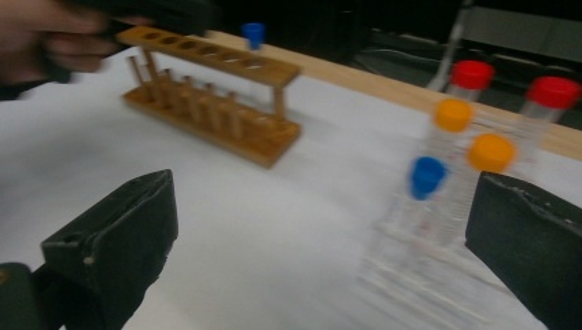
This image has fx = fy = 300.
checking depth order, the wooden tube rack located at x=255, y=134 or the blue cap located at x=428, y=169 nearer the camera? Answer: The blue cap
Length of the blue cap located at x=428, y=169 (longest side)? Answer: Approx. 2.1 centimeters
